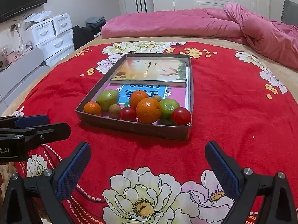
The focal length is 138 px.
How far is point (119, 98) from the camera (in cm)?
32.2
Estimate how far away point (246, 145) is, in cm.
18.3
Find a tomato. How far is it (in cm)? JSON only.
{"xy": [181, 115], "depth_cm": 20.2}
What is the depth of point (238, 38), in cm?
63.1
